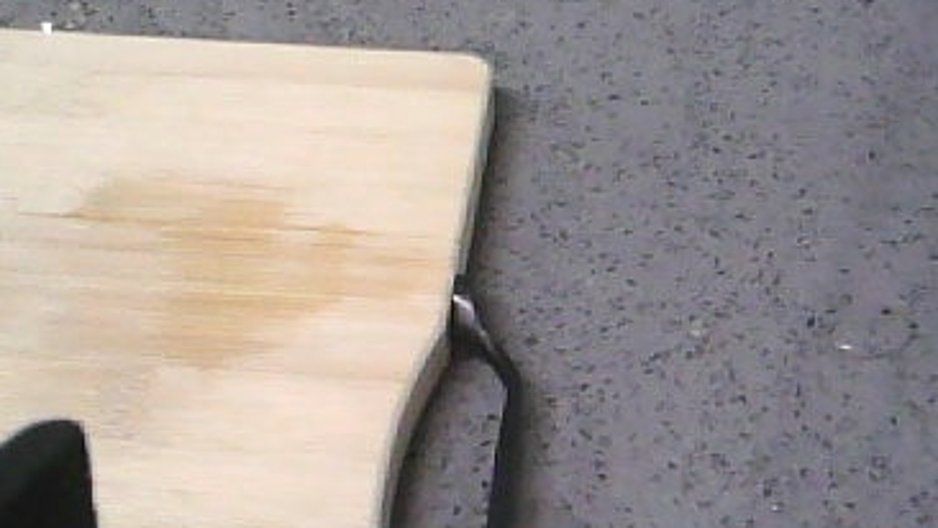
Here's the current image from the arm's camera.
How much does the wrist need to advance for the fingertips to be even with the black handle located at (508, 457)? A rough figure will do.
Approx. 155 millimeters.
I'm aiming for the black handle located at (508, 457): left or right from here?
Left.
